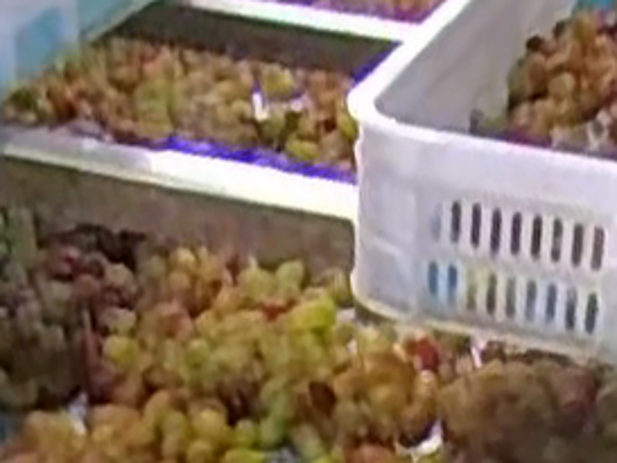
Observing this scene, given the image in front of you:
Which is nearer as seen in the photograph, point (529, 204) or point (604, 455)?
point (529, 204)

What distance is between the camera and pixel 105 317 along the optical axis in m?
1.13

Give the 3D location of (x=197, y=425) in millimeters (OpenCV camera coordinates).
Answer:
(-65, 115, 1011)

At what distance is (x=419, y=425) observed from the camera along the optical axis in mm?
1023

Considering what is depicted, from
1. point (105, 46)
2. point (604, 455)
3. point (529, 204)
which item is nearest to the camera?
point (529, 204)

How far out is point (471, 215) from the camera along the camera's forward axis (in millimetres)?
787

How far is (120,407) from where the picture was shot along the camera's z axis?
1048 millimetres

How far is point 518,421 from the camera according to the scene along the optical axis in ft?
3.38

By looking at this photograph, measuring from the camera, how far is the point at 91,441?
1029 millimetres

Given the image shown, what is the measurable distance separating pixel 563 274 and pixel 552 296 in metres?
0.01

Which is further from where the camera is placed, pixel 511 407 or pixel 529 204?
pixel 511 407

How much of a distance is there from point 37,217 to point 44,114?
228mm

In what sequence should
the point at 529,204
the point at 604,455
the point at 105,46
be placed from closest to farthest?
the point at 529,204, the point at 604,455, the point at 105,46

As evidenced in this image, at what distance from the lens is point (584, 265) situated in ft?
2.56

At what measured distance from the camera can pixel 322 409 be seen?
1034 millimetres

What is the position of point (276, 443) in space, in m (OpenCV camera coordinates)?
(-0.019, 0.128, 1.024)

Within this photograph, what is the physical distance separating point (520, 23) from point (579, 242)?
0.29m

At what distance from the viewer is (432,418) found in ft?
3.36

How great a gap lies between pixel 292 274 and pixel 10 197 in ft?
0.66

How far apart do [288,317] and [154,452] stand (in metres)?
0.15

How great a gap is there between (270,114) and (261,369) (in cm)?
37.1

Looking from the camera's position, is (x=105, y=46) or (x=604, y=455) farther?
(x=105, y=46)

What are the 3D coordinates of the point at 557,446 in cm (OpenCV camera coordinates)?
(14.9, 12.9, 100.6)
